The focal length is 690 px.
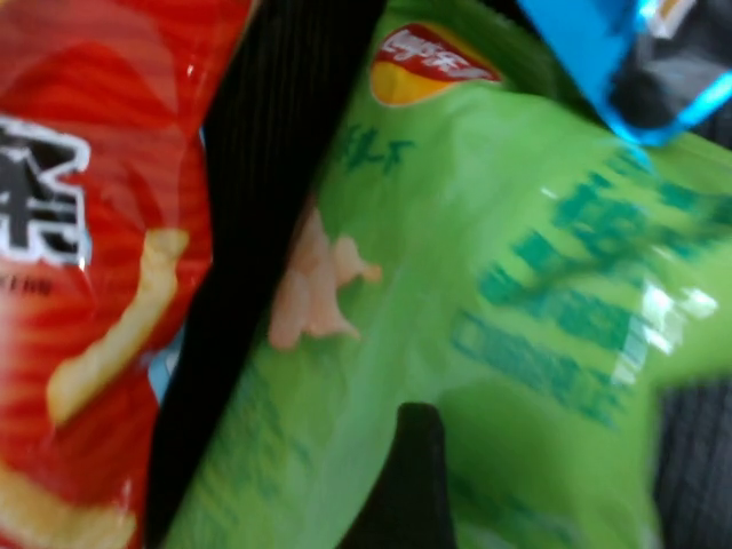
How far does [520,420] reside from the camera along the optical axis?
120mm

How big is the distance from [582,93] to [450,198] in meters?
0.035

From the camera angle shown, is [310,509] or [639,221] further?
[310,509]

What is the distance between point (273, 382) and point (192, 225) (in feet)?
0.141

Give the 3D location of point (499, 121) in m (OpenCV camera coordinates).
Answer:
(0.029, -0.034, 0.145)

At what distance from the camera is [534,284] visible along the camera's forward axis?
126 millimetres

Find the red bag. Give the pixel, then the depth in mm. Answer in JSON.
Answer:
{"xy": [92, 229], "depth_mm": 154}

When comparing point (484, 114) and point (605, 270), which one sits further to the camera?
point (484, 114)

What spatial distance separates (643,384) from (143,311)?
11.4 cm

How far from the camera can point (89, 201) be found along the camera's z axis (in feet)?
0.497

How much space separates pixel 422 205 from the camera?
14.5 cm

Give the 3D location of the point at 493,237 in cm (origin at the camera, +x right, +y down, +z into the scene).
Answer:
(2.5, -0.9, 13.2)

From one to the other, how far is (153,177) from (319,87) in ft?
0.209

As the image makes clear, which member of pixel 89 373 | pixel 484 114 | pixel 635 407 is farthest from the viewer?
pixel 89 373

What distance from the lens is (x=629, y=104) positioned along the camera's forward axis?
137 mm

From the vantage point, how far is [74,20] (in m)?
0.135

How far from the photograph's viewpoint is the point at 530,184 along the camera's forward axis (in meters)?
0.135

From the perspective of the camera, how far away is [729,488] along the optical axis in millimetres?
199
